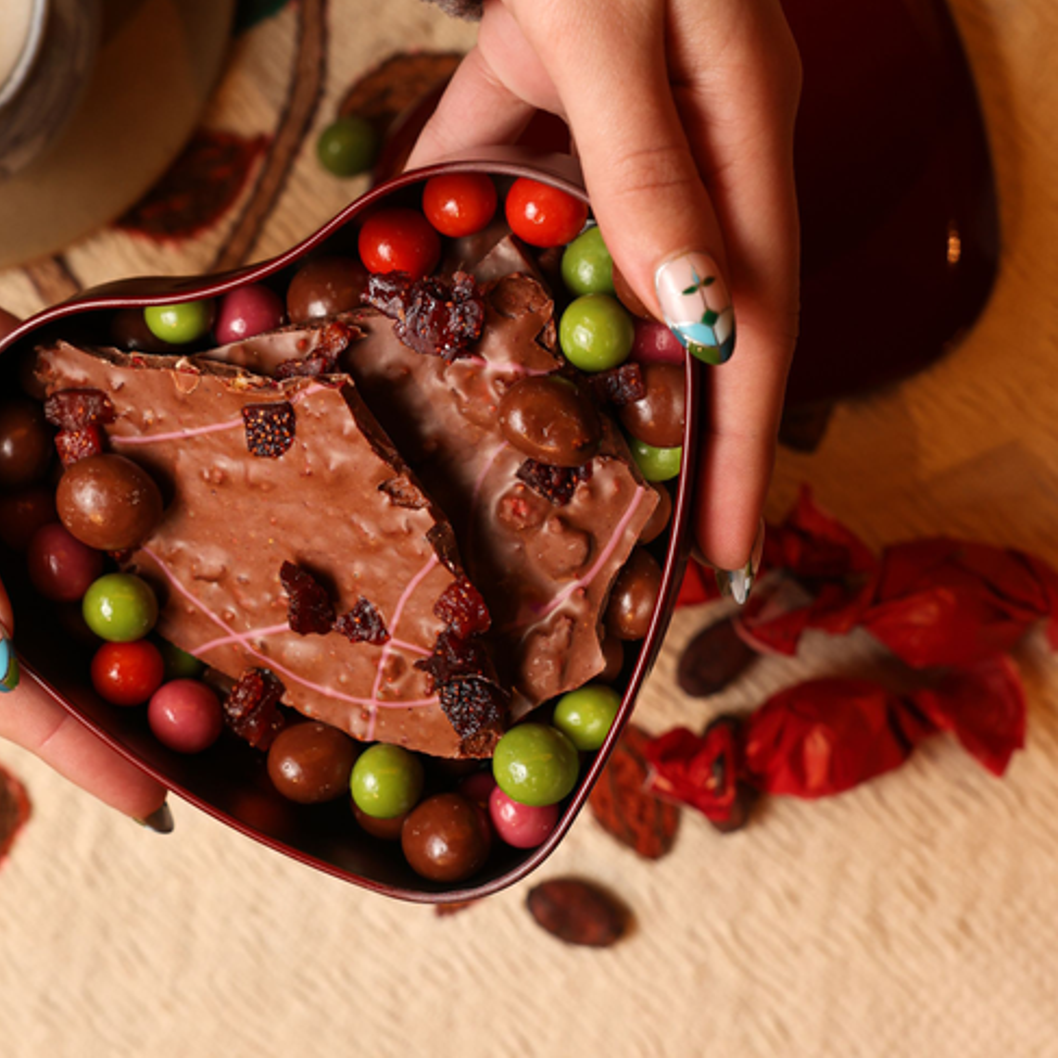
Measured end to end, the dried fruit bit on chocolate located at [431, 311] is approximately 22 millimetres.
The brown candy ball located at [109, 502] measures 18 millimetres across.
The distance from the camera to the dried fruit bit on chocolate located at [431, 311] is 327 millimetres.
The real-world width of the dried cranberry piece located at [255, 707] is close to 11 millimetres.
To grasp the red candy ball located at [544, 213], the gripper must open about 15 millimetres.
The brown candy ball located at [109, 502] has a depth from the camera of 336 millimetres.
